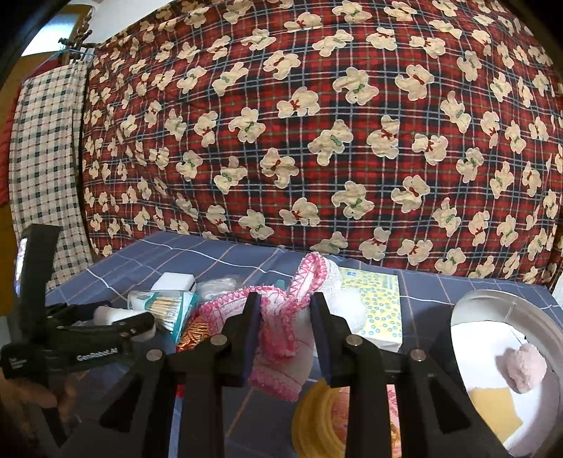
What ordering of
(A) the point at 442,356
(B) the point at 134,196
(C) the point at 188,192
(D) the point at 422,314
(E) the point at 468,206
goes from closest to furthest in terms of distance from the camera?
1. (A) the point at 442,356
2. (D) the point at 422,314
3. (E) the point at 468,206
4. (C) the point at 188,192
5. (B) the point at 134,196

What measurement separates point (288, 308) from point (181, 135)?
0.463 metres

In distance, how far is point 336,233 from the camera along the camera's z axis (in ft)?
1.348

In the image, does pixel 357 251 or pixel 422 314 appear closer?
pixel 422 314

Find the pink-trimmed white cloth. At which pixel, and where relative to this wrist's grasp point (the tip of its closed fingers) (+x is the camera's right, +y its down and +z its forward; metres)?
(282, 338), offset (-0.002, 0.015, -0.021)

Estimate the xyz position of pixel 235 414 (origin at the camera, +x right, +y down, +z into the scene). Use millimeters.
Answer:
(-44, 156, 147)

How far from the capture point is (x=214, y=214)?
0.474 metres

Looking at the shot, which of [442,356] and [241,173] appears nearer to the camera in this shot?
[442,356]

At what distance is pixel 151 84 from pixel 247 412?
681 millimetres

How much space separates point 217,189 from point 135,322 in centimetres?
33.2

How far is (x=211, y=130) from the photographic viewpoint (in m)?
0.380

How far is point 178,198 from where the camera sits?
0.491 meters

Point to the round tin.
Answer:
(528, 317)

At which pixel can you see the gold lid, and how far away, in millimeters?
(318, 426), 100 millimeters

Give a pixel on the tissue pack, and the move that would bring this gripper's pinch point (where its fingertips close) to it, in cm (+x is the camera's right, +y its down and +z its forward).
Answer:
[377, 314], offset (9.6, 3.8, 7.5)

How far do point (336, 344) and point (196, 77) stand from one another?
0.527 meters

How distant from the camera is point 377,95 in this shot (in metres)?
0.276

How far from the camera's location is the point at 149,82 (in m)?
0.366

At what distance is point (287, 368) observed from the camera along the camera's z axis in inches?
4.18

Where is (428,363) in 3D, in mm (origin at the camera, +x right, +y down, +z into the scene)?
(53, 44, 57)

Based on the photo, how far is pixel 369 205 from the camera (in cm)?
36.7
